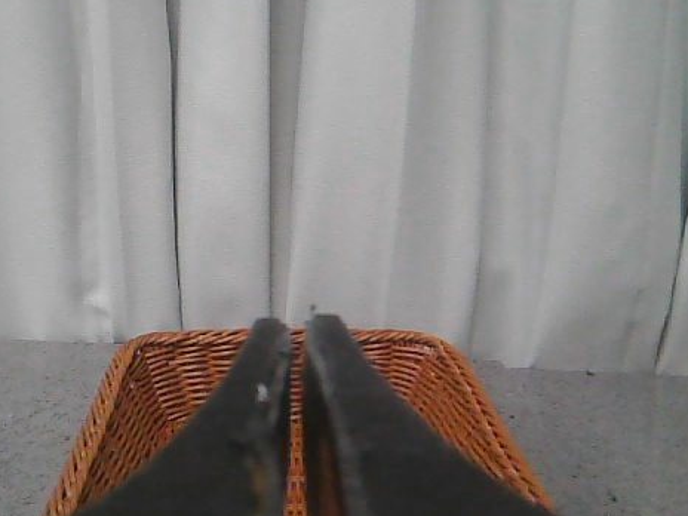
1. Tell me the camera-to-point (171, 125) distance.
The estimated depth of point (171, 125) from the camera is 610 mm.
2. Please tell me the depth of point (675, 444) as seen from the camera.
Point (675, 444) is at a depth of 578 mm.
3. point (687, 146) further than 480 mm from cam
Yep
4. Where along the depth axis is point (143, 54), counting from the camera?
Point (143, 54) is at a depth of 584 mm.
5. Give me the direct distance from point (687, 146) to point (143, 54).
From point (687, 146) to point (143, 54) it is 461 mm.
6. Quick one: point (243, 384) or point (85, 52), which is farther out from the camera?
Of point (85, 52) and point (243, 384), the one farther from the camera is point (85, 52).
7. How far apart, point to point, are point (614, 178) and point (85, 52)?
The direct distance between point (614, 178) and point (85, 52) works out to 455 mm.
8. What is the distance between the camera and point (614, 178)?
Seen from the camera, point (614, 178) lies at a depth of 612 mm.
